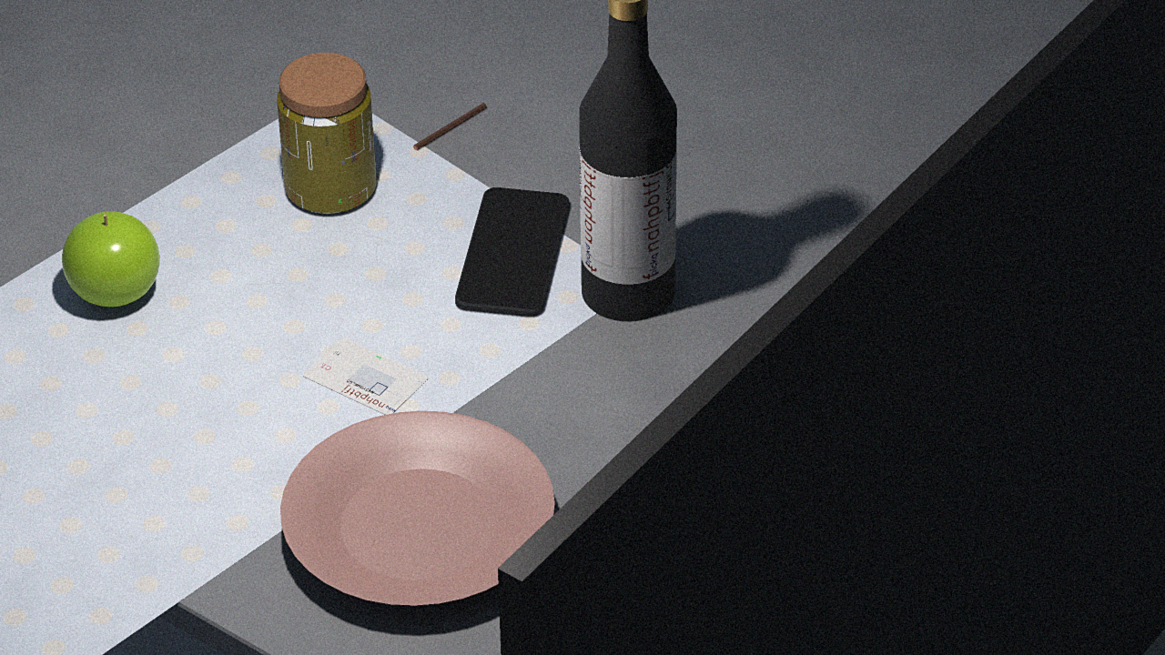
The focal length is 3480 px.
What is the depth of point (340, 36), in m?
3.075
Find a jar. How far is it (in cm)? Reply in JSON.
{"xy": [326, 133], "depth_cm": 282.9}
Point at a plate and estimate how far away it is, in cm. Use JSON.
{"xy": [414, 507], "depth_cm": 263.3}
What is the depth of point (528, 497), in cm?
262.4
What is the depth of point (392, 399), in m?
2.726
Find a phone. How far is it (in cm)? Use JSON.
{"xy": [512, 252], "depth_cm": 284.4}
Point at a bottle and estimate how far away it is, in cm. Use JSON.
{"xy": [628, 176], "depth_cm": 269.1}
